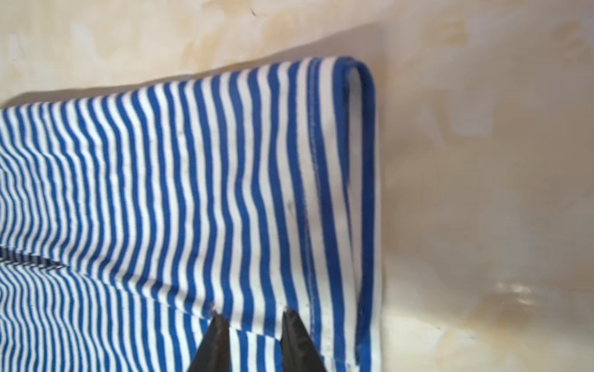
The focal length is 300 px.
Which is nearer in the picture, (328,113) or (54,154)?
(328,113)

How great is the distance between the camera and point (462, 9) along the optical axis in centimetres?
10.0

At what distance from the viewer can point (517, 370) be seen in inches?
4.72

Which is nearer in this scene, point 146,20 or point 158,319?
point 146,20

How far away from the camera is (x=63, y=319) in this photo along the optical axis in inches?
7.25

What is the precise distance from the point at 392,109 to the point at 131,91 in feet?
0.386

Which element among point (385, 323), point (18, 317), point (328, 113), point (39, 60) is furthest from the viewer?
point (18, 317)

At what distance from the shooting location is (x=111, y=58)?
139mm

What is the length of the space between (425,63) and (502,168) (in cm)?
4.1

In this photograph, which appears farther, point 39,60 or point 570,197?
point 39,60

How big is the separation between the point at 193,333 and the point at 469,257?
0.128 meters

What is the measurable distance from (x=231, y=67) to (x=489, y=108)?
95 mm

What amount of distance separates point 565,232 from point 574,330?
30 millimetres

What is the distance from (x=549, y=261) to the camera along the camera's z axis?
4.33 inches

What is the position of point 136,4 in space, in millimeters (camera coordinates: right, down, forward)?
(-79, -83, 130)

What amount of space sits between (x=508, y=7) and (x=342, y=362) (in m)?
0.130

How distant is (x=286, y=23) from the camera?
4.51 inches

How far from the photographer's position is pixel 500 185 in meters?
0.109

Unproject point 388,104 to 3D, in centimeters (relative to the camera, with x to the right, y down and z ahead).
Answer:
(3.2, -2.8, 11.2)

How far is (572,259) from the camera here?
0.108 m

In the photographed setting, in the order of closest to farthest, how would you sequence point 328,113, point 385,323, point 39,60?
point 328,113 < point 385,323 < point 39,60

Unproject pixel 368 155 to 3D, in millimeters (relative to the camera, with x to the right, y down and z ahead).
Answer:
(25, -11, 114)

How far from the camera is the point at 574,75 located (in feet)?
0.321
